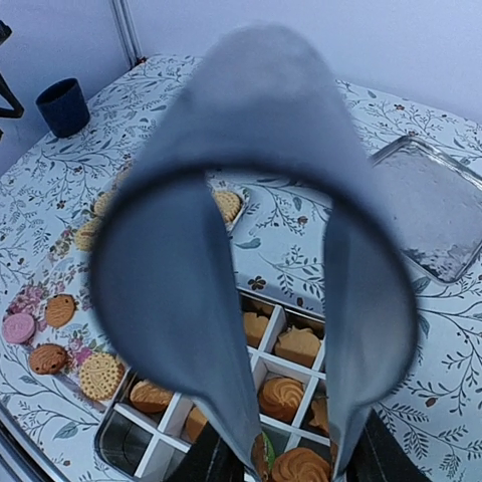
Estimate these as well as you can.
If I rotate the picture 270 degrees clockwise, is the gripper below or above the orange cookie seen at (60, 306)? above
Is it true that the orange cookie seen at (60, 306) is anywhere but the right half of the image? yes
